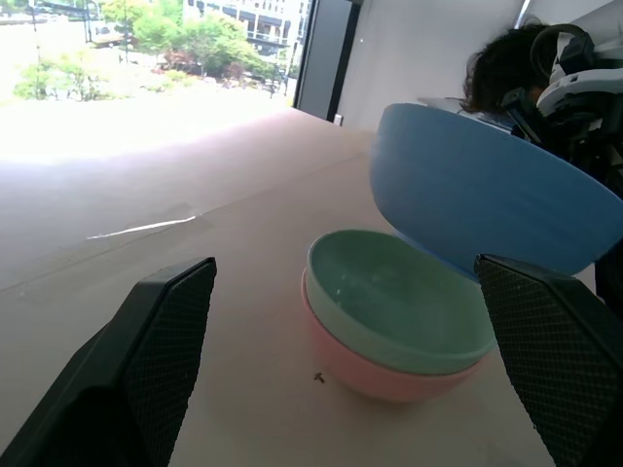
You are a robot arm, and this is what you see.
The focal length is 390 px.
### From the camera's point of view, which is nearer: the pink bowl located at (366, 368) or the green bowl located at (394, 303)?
the pink bowl

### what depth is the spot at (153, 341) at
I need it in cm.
6.5 cm

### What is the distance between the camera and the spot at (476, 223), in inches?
7.5 in

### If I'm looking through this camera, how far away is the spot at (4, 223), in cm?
33.3 cm

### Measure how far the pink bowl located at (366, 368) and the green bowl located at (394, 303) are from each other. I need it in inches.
3.8 in

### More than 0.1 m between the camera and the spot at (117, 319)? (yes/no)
no

